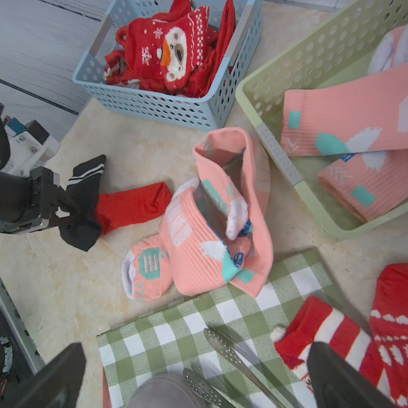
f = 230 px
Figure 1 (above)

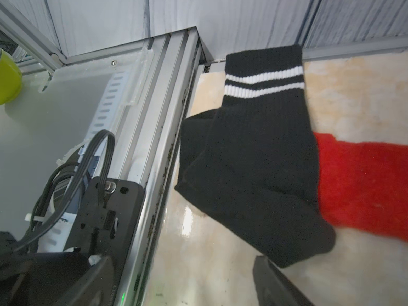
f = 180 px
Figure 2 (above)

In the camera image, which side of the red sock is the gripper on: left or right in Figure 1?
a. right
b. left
a
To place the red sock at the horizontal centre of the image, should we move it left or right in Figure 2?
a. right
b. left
b
